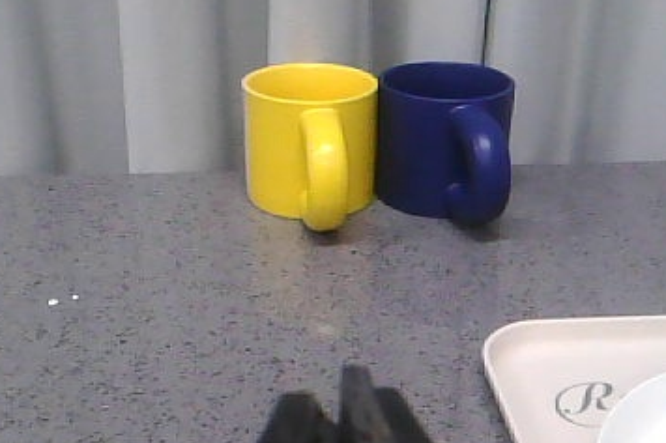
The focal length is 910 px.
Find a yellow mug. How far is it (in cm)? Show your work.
Location: (309, 111)
Edges: (246, 147), (375, 147)
Size in the image = 375 - 246 = 129 px
Physical size ≈ 8.5 cm
Depth = focal length · physical size / size in the image = 910 · 8.5 / 129 = 60.0 cm
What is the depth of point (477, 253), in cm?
55.9
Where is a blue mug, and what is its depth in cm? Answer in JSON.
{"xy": [442, 161], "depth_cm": 58.3}
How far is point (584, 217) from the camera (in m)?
0.607
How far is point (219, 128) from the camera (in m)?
0.679
